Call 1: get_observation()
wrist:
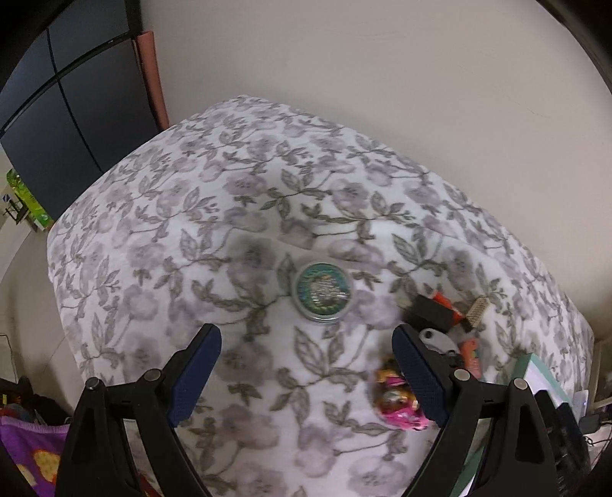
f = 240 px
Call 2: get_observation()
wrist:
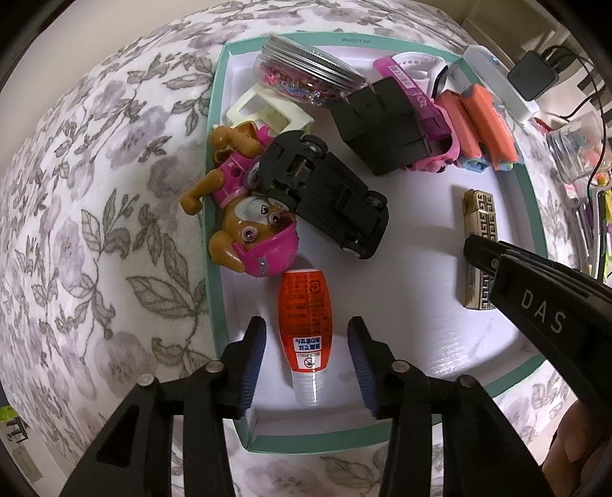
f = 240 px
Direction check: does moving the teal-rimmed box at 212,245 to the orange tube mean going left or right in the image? right
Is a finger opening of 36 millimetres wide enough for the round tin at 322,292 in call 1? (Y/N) N
